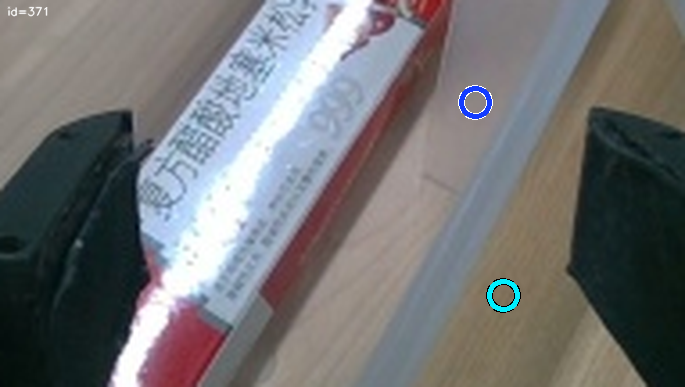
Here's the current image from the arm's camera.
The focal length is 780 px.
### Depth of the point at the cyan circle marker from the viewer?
Approx. 203 mm.

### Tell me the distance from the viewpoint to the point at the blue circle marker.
Approx. 223 mm.

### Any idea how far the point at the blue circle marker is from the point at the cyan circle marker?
Approx. 55 mm.

